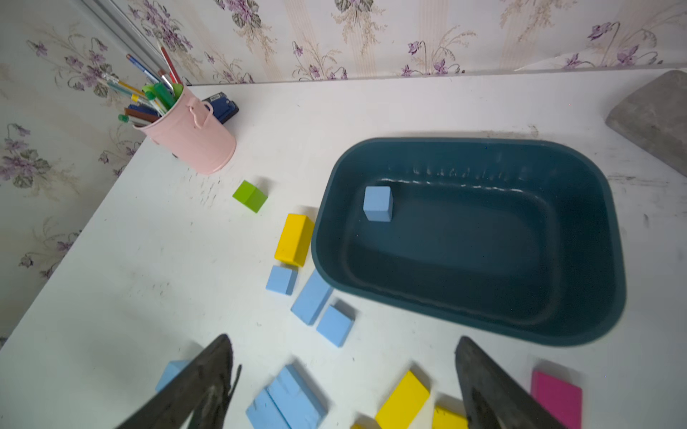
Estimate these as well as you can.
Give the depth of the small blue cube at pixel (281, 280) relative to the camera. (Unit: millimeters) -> About 300 mm
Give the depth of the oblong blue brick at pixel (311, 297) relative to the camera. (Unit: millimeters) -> About 280 mm
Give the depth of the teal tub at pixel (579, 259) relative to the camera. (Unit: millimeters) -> About 208 mm
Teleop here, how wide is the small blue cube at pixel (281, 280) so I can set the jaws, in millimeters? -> About 34 mm
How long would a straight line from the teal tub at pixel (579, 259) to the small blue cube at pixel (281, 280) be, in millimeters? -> About 299 mm
